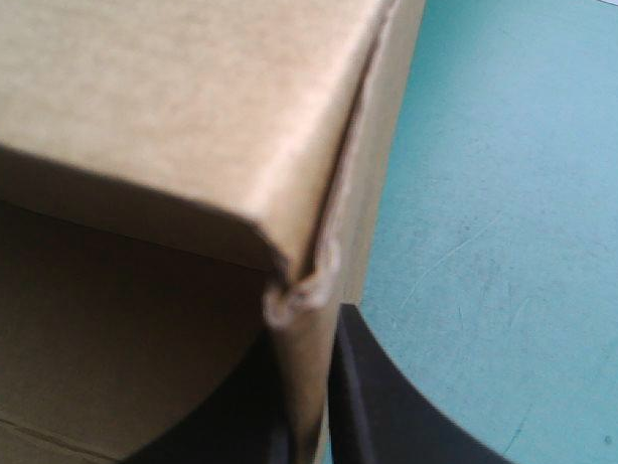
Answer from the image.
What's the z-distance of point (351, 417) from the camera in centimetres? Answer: Roughly 7.7 cm.
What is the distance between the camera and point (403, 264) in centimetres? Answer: Roughly 27.3 cm.
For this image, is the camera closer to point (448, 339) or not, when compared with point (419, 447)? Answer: No.
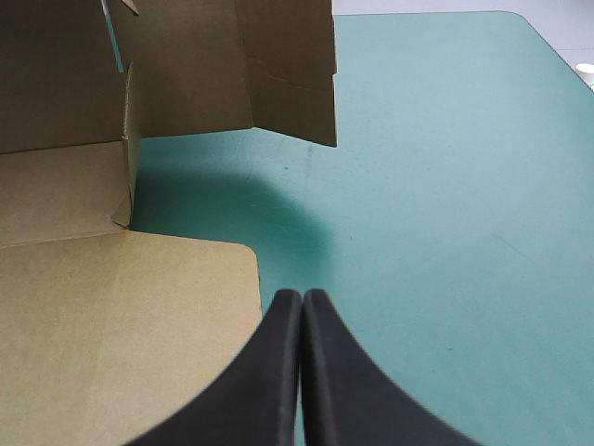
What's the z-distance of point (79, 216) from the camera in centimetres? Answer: Roughly 36.6 cm.
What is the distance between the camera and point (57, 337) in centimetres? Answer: Roughly 28.6 cm.
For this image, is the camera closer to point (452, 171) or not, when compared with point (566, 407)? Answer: No.
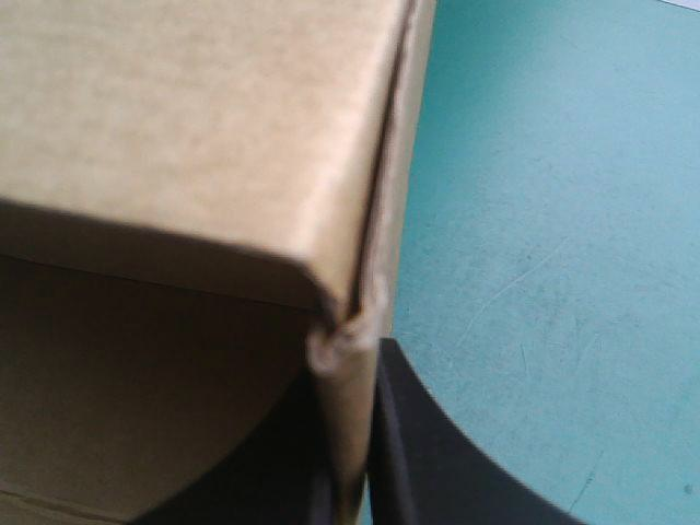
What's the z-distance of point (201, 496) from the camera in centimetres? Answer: Roughly 6.4 cm.
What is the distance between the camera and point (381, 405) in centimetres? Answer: Roughly 9.1 cm.
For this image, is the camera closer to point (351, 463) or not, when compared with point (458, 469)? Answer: No.
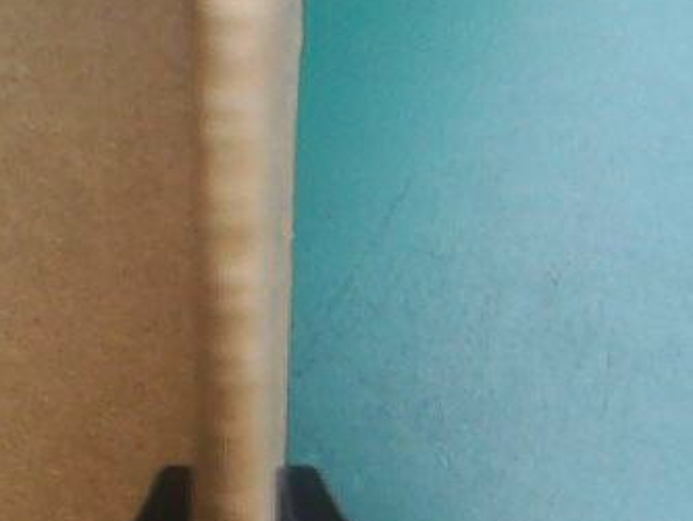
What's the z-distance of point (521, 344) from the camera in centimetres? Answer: Roughly 44.5 cm.
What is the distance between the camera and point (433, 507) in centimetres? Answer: Roughly 42.0 cm.
